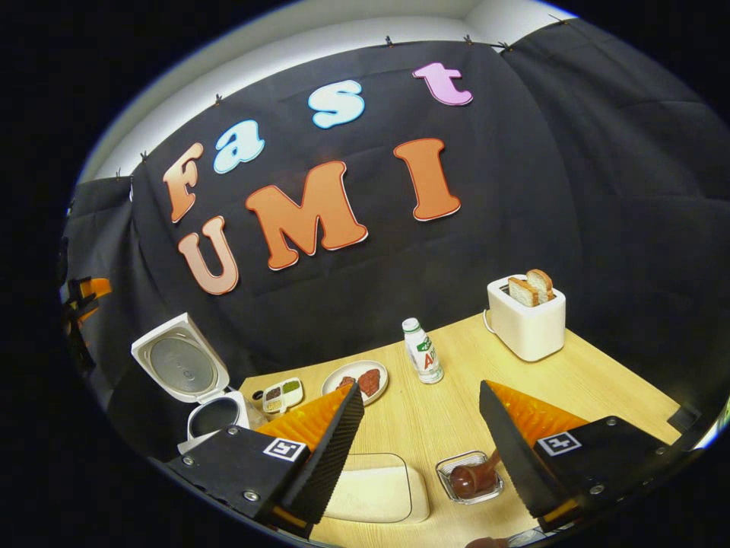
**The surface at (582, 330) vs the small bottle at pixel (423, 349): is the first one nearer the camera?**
No

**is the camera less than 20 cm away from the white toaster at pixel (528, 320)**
No

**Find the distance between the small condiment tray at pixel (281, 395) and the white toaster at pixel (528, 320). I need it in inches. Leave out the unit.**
29.2

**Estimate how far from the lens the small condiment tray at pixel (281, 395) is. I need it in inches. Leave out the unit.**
26.2

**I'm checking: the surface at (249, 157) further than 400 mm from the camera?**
Yes

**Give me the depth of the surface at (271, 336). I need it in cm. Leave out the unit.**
91.8

